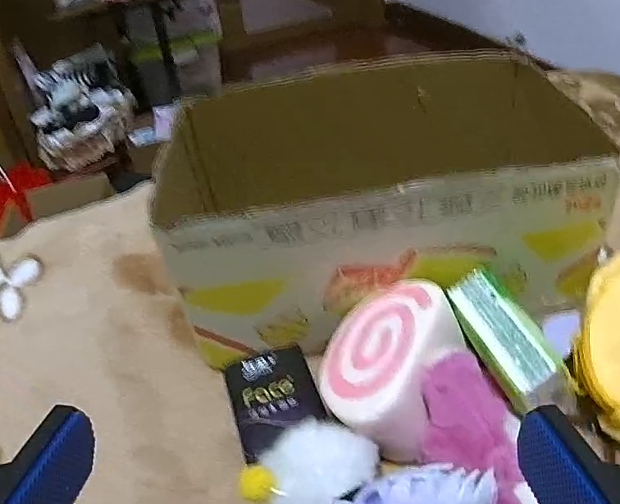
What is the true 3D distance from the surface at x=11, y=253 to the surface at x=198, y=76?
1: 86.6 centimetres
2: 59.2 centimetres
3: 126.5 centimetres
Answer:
3: 126.5 centimetres
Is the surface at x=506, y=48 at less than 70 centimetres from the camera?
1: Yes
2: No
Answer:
2: No
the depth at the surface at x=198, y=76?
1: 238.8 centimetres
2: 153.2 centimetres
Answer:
2: 153.2 centimetres
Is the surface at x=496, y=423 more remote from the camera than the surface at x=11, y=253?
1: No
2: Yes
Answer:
1: No
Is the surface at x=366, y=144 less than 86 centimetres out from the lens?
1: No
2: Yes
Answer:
2: Yes
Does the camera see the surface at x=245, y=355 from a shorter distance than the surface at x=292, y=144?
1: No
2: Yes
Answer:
2: Yes
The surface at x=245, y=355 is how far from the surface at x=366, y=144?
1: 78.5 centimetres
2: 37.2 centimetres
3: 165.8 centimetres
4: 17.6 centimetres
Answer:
4: 17.6 centimetres
